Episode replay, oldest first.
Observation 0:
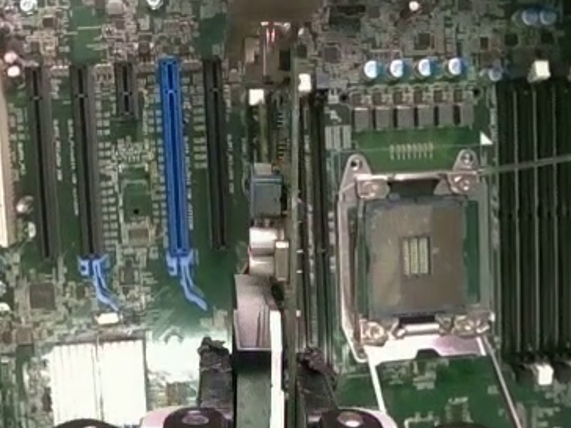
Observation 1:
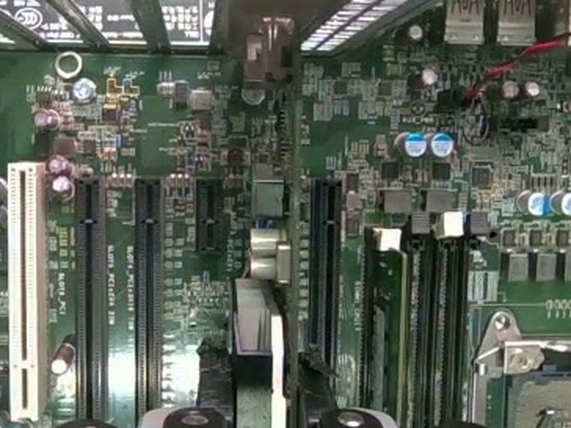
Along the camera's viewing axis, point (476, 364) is 9 inches out.
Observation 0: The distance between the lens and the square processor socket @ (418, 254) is 12 inches.
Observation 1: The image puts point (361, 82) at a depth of 9 inches.
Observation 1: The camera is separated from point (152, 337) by 9 inches.
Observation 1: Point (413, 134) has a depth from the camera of 9 inches.
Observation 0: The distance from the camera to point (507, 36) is 12 inches.
